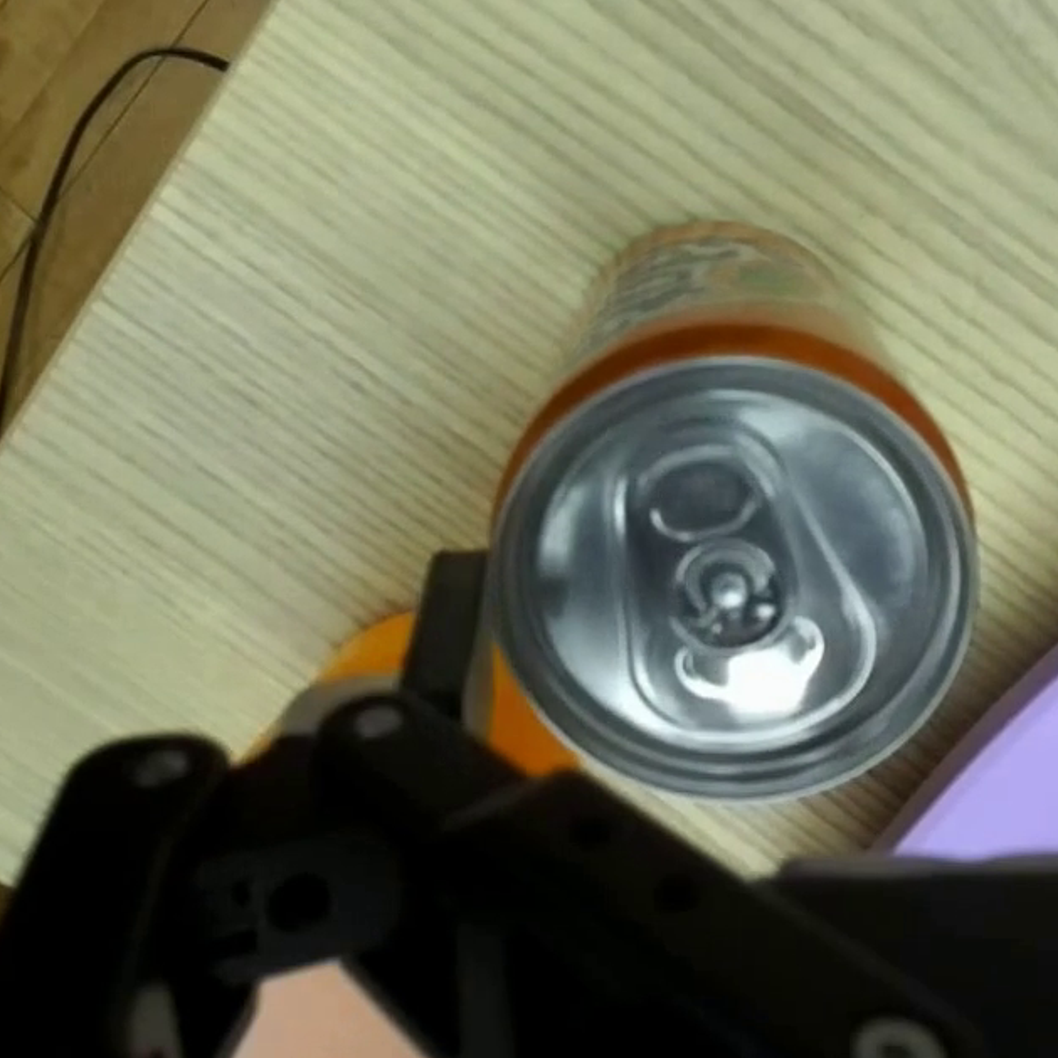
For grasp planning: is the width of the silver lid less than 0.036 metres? no
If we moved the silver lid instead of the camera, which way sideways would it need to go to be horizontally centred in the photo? left
